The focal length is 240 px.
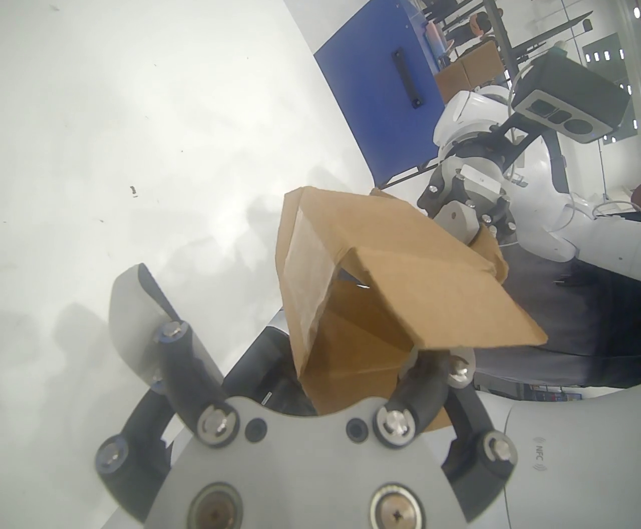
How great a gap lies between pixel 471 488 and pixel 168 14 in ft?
1.70

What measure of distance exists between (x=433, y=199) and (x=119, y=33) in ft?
1.28

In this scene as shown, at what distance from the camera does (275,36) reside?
1.467 ft

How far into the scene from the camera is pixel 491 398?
35.6cm

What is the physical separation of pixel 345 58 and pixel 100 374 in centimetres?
80.3

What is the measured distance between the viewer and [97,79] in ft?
0.73

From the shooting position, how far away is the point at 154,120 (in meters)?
0.26

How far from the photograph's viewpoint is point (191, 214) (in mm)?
271

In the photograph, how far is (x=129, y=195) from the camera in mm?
229

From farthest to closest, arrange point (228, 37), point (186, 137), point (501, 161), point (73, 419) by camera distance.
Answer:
point (228, 37) → point (186, 137) → point (501, 161) → point (73, 419)

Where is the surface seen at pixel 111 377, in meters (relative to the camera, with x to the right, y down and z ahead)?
(-0.170, 0.096, 0.194)

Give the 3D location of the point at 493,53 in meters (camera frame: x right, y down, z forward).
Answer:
(0.463, -0.535, 0.553)

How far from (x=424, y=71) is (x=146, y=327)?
2.445ft

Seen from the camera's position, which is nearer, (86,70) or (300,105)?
(86,70)

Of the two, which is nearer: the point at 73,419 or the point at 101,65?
the point at 73,419

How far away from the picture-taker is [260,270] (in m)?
0.33

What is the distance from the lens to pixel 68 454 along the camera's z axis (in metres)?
0.16

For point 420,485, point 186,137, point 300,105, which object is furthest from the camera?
point 300,105

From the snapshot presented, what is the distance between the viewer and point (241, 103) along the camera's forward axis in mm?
356

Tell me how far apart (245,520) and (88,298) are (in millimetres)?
231

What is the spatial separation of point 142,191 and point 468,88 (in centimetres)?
82.7

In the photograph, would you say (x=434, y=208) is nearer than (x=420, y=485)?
No

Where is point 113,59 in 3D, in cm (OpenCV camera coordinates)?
(-21.5, -22.2, 23.6)
